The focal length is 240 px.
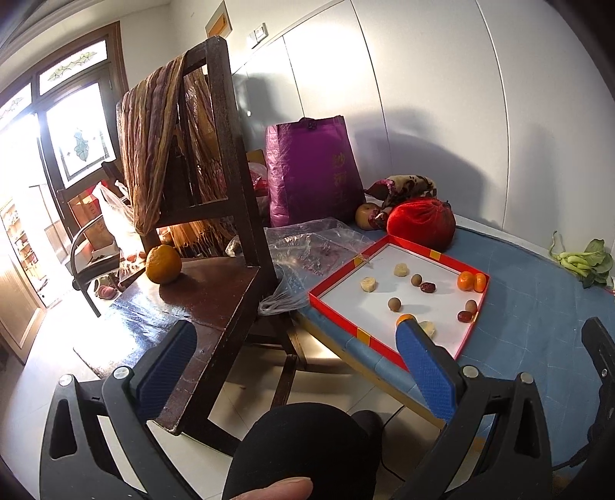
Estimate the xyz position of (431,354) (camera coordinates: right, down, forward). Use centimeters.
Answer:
(5.2, 4.0, 7.4)

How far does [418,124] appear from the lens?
0.54 meters

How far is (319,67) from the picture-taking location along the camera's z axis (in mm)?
692

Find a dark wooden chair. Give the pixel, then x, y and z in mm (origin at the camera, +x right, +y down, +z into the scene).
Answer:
(215, 292), at (-150, 76, 413)

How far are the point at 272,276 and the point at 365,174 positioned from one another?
1.815 ft

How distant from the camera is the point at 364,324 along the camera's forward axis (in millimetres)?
359

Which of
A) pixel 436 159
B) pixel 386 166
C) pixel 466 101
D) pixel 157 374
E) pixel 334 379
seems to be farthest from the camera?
pixel 386 166

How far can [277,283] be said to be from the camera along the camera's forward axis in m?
0.50

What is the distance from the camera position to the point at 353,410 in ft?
1.81

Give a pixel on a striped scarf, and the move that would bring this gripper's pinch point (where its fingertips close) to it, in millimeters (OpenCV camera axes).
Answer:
(154, 154), offset (-316, -250, 295)

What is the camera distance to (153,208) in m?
0.46

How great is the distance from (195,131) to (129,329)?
17.69 inches

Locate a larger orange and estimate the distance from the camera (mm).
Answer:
(163, 265), 452 mm

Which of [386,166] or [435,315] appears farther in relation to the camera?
[386,166]

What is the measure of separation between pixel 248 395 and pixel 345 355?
0.48 meters

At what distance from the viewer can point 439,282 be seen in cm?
39.8

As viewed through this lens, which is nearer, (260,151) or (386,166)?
(386,166)

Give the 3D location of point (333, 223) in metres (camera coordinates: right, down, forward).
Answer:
(0.094, -0.072, 0.600)

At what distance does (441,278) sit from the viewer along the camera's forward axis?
40.4cm

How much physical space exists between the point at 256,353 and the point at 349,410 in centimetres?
40.4
